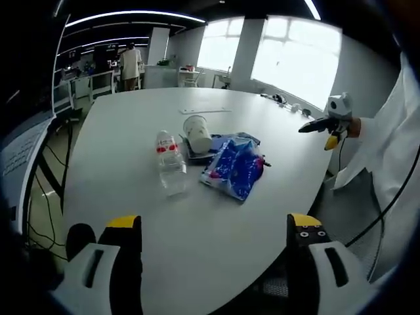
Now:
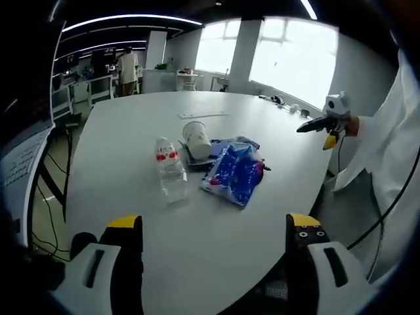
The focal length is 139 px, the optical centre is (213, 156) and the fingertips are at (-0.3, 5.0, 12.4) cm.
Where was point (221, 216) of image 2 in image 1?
[220, 211]
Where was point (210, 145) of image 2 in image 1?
[210, 139]
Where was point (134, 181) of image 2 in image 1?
[133, 174]
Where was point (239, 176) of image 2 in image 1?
[239, 170]
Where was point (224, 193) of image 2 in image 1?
[224, 187]
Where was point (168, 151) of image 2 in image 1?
[168, 143]
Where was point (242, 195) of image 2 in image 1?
[242, 189]
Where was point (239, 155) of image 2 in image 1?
[239, 149]
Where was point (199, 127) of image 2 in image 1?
[200, 121]
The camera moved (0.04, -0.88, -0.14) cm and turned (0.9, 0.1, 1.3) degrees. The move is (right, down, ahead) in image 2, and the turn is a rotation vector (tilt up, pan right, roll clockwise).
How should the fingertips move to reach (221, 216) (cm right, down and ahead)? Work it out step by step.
In image 1: (220, 211)
Lens distortion: small
Corrected for the turn = (220, 211) rotated by (-0.9, -0.1, -1.3) degrees = (221, 213)
Disparity in y = 213 − 216 = -3 px, too small to triangulate
Estimated depth ≈ 23.9 cm
Right of the camera ≈ 1.4 cm
Down from the camera ≈ 11.3 cm
From the fingertips = (right, down, depth) − fingertips = (1.4, 11.3, 23.9) − (-0.3, 5.0, 12.4) = (1.7, 6.3, 11.5) cm
Would closing now pinch that exact spot? no
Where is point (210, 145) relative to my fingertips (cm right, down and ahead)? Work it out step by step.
In image 1: (210, 139)
Lens distortion: small
Corrected for the turn = (210, 139) rotated by (-0.9, -0.1, -1.3) degrees = (209, 141)
Disparity in y = 141 − 145 = -4 px, too small to triangulate
Estimated depth ≈ 32.4 cm
Right of the camera ≈ -0.9 cm
Down from the camera ≈ -2.5 cm
From the fingertips = (right, down, depth) − fingertips = (-0.9, -2.5, 32.4) − (-0.3, 5.0, 12.4) = (-0.6, -7.5, 20.0) cm
Would closing now pinch that exact spot? no
